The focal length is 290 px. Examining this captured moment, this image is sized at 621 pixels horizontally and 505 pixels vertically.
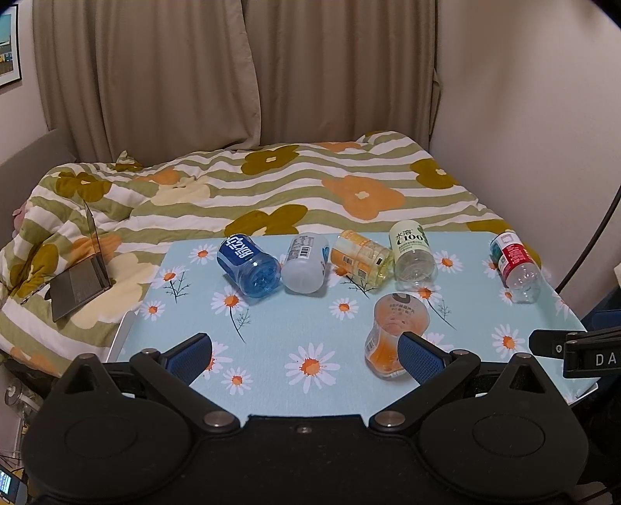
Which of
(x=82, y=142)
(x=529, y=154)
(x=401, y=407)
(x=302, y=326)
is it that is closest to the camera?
(x=401, y=407)

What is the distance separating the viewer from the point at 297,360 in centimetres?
33.8

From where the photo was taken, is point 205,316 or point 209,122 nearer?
point 205,316

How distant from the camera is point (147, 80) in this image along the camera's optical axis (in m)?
1.110

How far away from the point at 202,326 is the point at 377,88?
1.568m

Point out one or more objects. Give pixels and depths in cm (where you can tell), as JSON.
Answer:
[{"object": "dark cable", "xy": [598, 233]}, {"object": "orange-printed clear cup", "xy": [394, 329]}, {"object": "half-open laptop", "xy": [83, 272], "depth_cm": 73.1}, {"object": "striped flower quilt", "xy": [310, 187], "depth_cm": 94.8}, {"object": "daisy-print table", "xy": [310, 310], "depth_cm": 39.5}, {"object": "wall", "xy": [524, 116], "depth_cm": 71.8}]

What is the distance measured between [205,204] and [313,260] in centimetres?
72.7

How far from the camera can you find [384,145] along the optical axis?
1311mm

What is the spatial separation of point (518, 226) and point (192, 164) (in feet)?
4.653

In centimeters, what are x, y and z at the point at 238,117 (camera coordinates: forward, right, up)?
(128.1, -33.5, 76.2)

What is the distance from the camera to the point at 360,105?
1.433m

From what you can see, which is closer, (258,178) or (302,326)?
(302,326)

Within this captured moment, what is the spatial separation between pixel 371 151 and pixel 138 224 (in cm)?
109.4

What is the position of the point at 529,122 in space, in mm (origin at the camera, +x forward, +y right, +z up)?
(703, 808, 531)

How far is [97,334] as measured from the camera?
59.6 cm

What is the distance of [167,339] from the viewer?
1.180 ft

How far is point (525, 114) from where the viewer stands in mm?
708

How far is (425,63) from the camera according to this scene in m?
1.140
